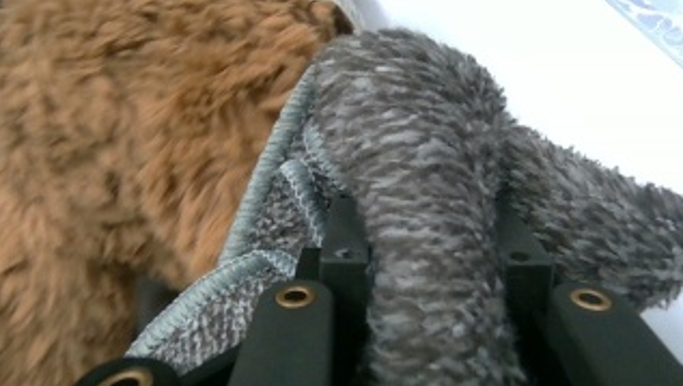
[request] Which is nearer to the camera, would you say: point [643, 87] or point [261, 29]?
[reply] point [261, 29]
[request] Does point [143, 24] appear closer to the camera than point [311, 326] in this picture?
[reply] no
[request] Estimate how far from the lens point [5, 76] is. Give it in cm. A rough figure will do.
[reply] 17 cm
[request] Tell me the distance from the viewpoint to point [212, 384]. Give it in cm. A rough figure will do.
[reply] 7 cm
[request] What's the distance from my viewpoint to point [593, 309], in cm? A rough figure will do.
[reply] 7 cm
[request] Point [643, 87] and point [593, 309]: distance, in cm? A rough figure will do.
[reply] 18 cm
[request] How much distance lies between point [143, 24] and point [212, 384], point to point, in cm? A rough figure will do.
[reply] 14 cm
